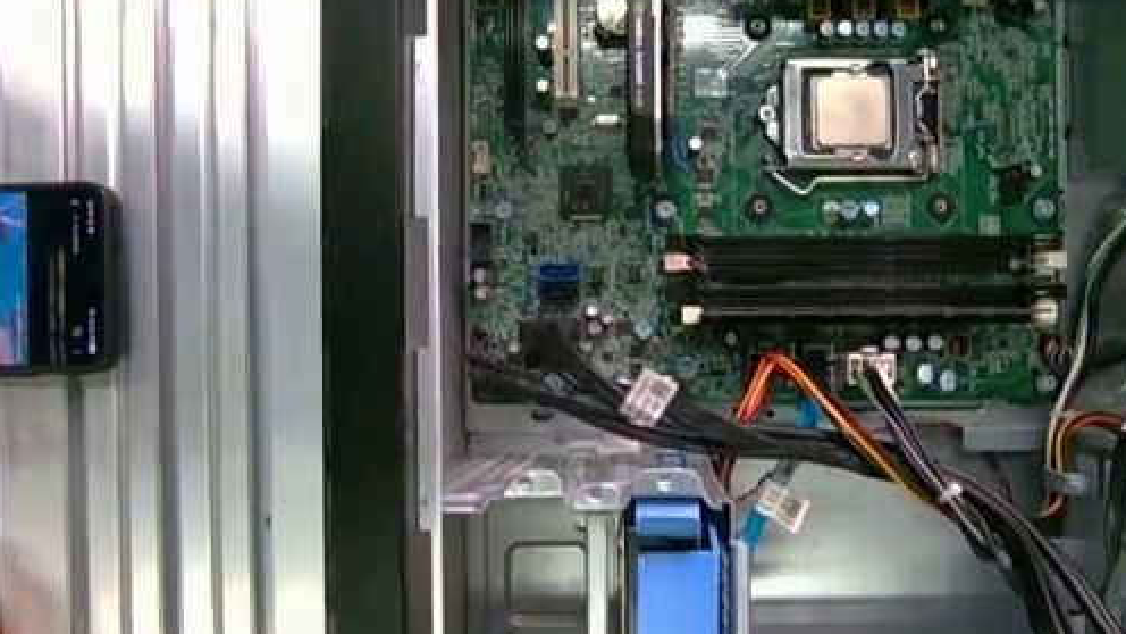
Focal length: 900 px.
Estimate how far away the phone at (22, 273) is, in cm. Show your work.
Real size ≈ 7.8 cm
Edges: (22, 185), (22, 371)
Size in the image = 371 - 185 = 186 px
Depth = focal length × real size / size in the image = 900 × 7.8 / 186 = 37.7 cm
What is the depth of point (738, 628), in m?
0.239
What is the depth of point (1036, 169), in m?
0.362
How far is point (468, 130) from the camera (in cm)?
37.0
